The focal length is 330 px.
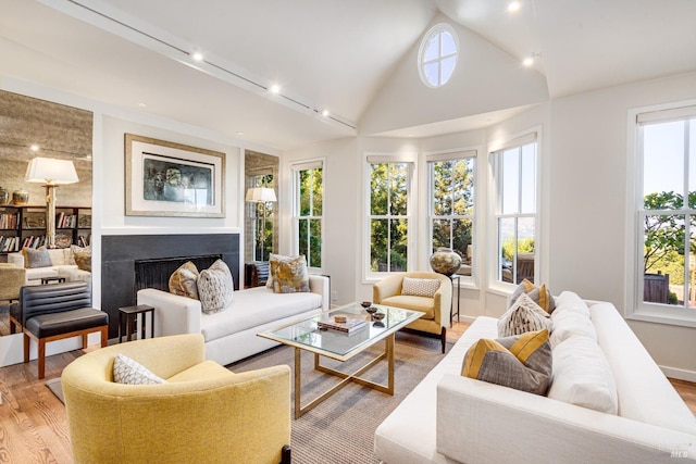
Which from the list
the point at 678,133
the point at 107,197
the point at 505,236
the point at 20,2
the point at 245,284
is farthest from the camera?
the point at 245,284

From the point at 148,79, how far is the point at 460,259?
393cm

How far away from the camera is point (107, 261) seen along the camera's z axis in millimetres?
3502

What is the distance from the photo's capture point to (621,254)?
307cm

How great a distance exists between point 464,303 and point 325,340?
2.78 metres

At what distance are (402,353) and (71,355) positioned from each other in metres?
3.23

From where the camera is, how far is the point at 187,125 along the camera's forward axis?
13.8 feet

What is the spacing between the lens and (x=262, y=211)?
17.5 ft

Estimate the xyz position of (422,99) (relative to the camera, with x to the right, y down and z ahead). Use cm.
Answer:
(95, -168, 421)

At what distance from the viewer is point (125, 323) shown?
11.4ft

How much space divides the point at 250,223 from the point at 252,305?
2.02 meters

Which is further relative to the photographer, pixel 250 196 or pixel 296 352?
pixel 250 196

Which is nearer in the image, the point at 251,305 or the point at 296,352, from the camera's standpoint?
the point at 296,352

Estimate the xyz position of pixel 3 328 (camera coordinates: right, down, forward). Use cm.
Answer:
(-303, 85, 292)

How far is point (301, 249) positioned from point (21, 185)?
3.43 m

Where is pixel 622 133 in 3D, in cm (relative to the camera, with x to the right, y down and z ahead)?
(252, -91, 305)

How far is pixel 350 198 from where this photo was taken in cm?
493

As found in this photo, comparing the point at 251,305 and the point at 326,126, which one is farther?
the point at 326,126

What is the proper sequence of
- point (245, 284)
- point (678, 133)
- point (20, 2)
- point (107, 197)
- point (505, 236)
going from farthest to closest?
point (245, 284) > point (505, 236) > point (107, 197) > point (678, 133) > point (20, 2)

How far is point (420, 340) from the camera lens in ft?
12.1

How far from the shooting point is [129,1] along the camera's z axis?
236cm

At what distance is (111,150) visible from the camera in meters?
3.57

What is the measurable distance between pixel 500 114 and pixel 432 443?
3.62 metres
